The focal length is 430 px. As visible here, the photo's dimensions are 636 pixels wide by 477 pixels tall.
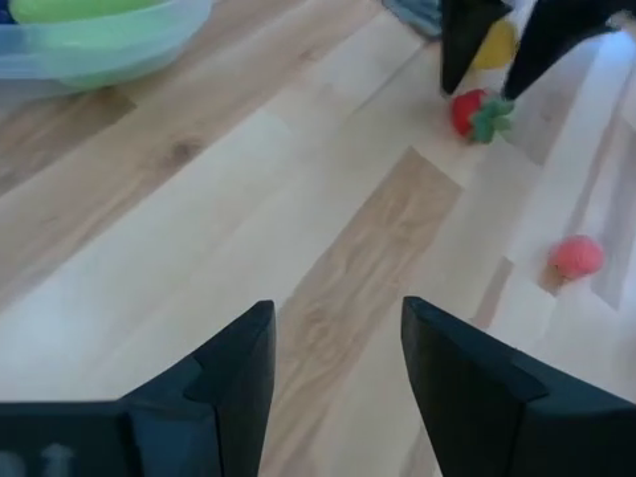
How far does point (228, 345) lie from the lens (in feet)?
0.25

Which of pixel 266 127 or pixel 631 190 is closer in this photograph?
pixel 266 127

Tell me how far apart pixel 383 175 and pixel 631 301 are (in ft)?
0.64

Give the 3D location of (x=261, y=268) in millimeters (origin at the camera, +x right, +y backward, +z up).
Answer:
(-29, -217, -15)

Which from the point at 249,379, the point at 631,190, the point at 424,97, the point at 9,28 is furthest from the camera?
the point at 631,190

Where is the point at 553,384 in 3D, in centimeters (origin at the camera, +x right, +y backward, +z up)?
(3.4, -6.4, -2.1)

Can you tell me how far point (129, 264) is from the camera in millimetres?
195

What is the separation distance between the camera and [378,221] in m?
0.26

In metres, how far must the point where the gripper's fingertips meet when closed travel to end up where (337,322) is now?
0.11

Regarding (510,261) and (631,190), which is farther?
(631,190)

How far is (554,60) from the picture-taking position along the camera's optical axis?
317mm

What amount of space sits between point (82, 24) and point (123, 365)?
0.499 ft

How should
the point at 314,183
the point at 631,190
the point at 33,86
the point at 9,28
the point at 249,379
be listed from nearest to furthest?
the point at 249,379 → the point at 9,28 → the point at 33,86 → the point at 314,183 → the point at 631,190

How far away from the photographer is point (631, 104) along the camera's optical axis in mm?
431

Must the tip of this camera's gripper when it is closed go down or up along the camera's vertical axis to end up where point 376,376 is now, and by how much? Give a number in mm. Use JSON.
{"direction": "down", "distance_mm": 48}

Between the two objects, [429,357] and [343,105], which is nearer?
[429,357]

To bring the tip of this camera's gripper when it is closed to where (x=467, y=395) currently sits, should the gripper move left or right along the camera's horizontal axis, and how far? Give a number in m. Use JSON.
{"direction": "right", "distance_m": 0.020}

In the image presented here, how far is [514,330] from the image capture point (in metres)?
0.26

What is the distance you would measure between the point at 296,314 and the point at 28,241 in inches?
4.98

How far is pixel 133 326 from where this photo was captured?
18.3 centimetres

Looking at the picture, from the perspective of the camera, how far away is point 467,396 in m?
0.07

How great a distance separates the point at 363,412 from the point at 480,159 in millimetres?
203

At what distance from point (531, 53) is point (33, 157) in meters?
0.34

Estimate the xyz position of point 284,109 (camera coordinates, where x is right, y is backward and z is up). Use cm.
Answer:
(-2.2, -27.0, 8.1)

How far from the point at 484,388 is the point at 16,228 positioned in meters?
0.20

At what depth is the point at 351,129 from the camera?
28.3cm

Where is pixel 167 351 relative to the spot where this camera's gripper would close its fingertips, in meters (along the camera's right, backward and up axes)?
(-0.071, -0.074, -0.029)
